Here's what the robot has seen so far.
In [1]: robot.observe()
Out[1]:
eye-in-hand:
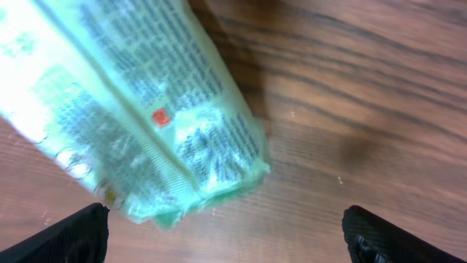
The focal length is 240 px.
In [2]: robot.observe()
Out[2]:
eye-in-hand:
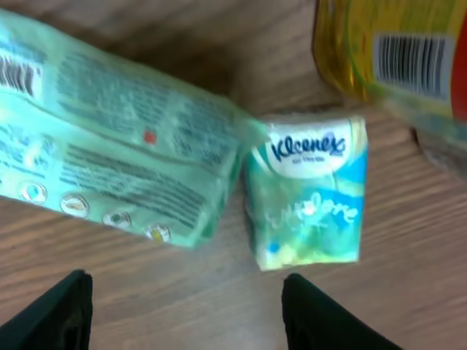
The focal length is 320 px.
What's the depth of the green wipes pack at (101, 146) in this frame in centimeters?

13

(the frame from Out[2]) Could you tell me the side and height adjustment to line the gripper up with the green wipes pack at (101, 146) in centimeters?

4 left / 3 up

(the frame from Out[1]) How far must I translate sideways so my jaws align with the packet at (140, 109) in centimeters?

3 left

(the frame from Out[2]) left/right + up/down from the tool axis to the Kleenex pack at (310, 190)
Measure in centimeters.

5 right / 1 up

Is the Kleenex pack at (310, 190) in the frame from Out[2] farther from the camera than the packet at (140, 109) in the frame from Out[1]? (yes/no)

Yes

